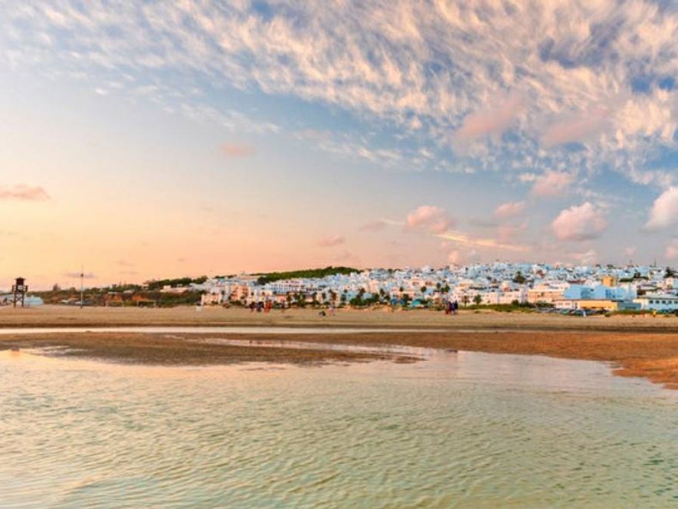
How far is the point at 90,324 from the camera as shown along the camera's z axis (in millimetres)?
60639

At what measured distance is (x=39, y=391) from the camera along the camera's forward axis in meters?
17.7

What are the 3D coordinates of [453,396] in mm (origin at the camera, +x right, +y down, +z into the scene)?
(3226, 3988, 17544)

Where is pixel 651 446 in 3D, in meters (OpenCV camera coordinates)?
(5.89, 3.62, 11.58)

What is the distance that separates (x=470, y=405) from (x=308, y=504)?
338 inches

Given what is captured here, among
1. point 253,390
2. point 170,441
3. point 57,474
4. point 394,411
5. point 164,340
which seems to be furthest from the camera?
point 164,340

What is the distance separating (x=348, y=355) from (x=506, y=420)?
17.1m

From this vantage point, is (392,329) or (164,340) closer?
(164,340)

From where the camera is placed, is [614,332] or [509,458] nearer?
[509,458]

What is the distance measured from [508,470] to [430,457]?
4.65ft

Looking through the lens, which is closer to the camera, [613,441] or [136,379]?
[613,441]

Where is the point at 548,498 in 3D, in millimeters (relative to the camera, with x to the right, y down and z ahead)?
(2887, 3370, 8564)

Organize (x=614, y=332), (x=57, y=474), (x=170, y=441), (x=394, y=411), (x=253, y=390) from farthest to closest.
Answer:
(x=614, y=332)
(x=253, y=390)
(x=394, y=411)
(x=170, y=441)
(x=57, y=474)

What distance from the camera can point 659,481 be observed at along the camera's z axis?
9.36 m

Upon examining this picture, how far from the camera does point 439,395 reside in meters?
17.8

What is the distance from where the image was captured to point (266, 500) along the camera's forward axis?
8.40 meters

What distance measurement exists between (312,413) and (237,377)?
23.5ft

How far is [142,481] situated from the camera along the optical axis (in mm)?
9311

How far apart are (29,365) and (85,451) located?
50.5 ft

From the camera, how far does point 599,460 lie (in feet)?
34.7

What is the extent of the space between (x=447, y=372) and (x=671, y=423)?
10451 mm

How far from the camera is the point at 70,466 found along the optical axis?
10126 mm

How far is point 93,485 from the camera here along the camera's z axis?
29.9 feet
